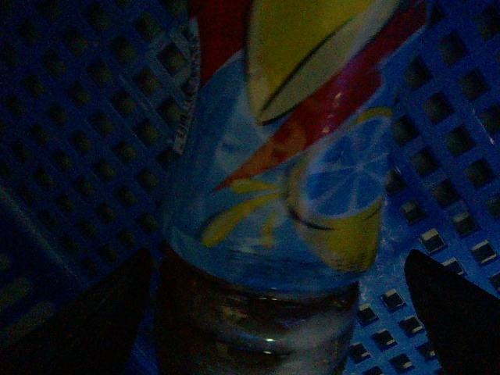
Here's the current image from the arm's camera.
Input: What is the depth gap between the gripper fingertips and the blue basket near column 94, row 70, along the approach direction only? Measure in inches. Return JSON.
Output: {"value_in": 2.5}
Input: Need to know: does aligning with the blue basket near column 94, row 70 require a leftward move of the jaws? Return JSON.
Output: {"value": true}
